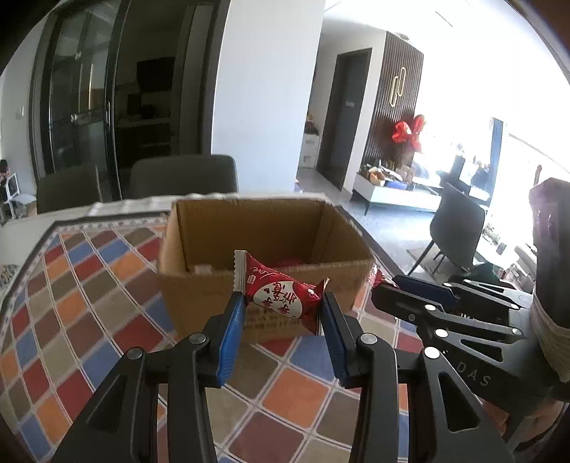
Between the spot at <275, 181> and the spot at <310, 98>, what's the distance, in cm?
297.0 cm
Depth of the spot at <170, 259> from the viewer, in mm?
221 mm
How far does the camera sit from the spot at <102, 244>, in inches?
15.3 in
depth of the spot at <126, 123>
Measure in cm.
223.1 cm
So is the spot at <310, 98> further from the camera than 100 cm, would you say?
yep
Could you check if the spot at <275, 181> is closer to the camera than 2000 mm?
yep
